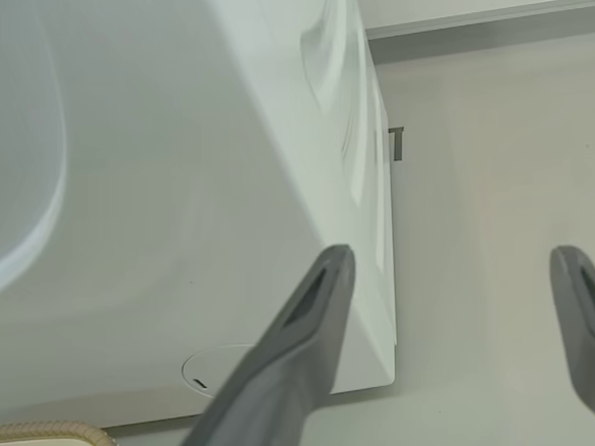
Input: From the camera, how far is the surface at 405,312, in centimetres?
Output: approx. 49.4 centimetres
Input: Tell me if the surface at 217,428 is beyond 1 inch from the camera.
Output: yep
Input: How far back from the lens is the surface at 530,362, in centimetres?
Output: approx. 41.2 centimetres
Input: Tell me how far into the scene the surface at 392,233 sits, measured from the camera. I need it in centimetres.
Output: approx. 55.3 centimetres
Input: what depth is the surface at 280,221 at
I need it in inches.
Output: approx. 11.1 inches
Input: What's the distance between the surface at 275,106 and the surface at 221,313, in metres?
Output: approx. 0.158 metres
